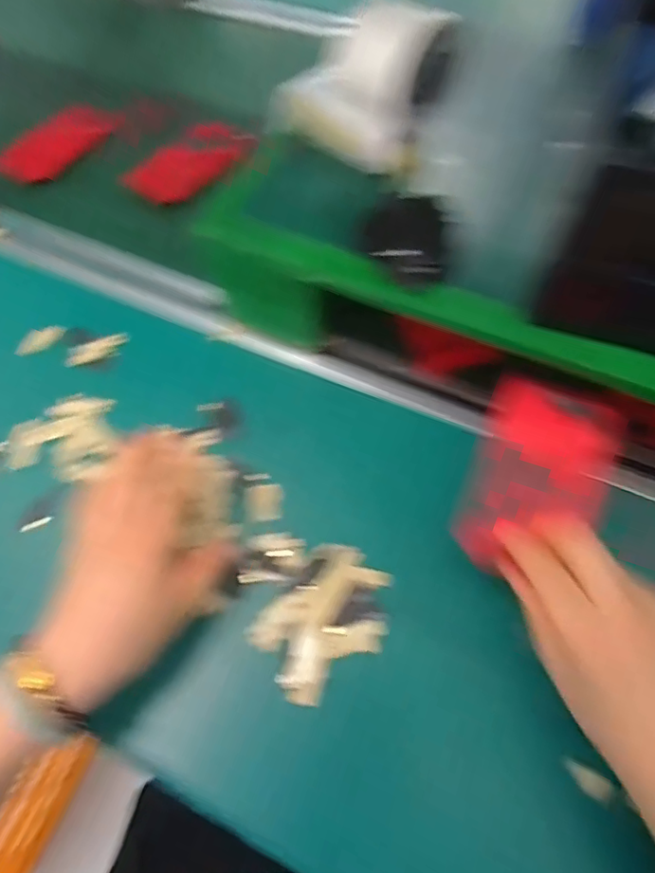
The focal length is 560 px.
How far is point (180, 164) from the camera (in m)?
0.57
